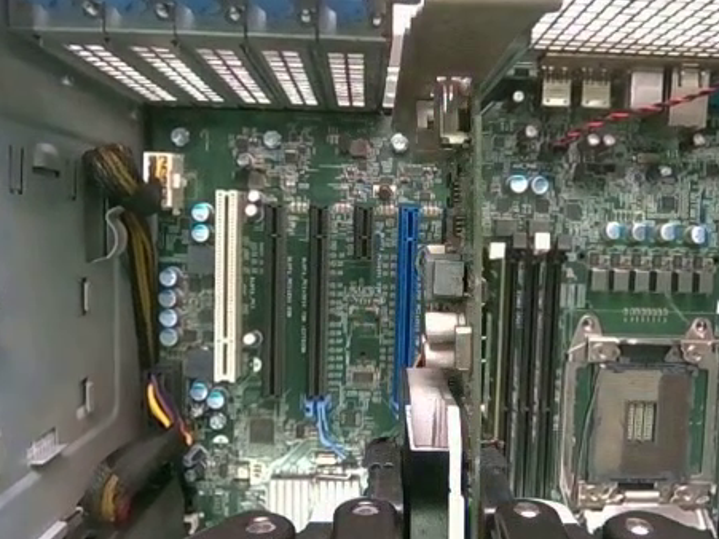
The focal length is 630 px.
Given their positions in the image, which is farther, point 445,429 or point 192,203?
point 192,203

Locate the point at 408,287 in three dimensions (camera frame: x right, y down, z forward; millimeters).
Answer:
(23, 9, 290)

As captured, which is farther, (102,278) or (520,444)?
(520,444)

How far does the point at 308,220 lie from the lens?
0.959ft

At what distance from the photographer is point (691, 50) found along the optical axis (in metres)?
0.243

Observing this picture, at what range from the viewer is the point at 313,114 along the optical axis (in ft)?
0.955

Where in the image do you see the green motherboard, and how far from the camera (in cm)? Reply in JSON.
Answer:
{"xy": [349, 289], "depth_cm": 29.4}

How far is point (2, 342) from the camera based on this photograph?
0.618 feet

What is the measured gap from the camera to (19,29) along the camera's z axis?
18.7 centimetres

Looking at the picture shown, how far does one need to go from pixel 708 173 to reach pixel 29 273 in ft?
0.943

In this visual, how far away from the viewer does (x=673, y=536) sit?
97mm

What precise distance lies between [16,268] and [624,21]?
21.5cm

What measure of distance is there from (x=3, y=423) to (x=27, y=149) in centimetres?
8.3

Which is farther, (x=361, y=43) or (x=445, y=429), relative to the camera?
(x=361, y=43)

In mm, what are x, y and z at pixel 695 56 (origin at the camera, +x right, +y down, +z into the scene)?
(138, -87, 248)

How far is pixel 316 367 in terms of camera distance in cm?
29.2

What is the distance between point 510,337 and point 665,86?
12.9 cm

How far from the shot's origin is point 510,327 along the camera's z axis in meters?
0.291
